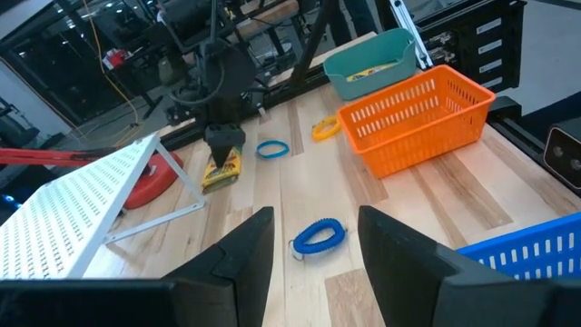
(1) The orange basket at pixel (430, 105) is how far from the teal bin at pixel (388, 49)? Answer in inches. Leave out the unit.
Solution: 8.0
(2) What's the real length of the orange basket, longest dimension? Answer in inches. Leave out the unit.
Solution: 6.7
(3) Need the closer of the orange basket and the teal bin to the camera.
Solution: orange basket
